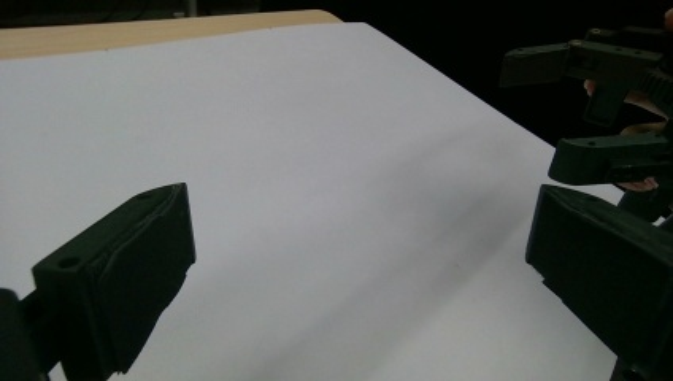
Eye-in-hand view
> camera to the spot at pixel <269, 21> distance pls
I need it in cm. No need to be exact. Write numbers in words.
Fifty-four centimetres
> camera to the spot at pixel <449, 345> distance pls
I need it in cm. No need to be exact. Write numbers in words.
Twenty-three centimetres
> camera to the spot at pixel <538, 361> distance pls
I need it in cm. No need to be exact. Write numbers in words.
Twenty-three centimetres
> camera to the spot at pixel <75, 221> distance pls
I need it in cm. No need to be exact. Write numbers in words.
Twenty-two centimetres
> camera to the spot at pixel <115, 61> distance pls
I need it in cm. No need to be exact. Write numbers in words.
Thirty-four centimetres
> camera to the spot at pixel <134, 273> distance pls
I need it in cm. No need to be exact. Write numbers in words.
Six centimetres
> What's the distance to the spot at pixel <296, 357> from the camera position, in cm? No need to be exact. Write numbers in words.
Twenty centimetres
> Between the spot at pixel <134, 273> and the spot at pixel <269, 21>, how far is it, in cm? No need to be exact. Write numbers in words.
Fifty-six centimetres
